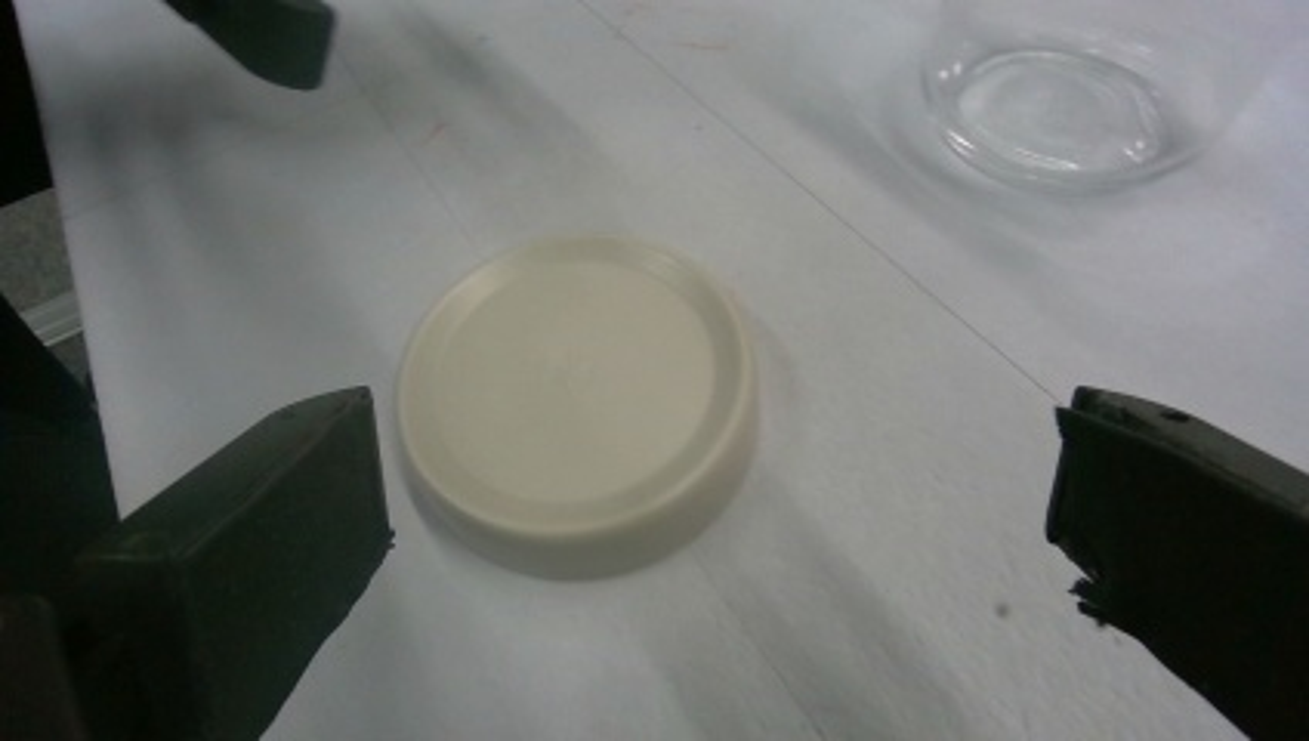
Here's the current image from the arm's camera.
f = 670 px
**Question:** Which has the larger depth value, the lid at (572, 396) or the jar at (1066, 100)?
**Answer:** the jar

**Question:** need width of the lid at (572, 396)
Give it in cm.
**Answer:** 7.8 centimeters

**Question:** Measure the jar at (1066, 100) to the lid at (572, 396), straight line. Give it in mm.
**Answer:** 192 millimeters

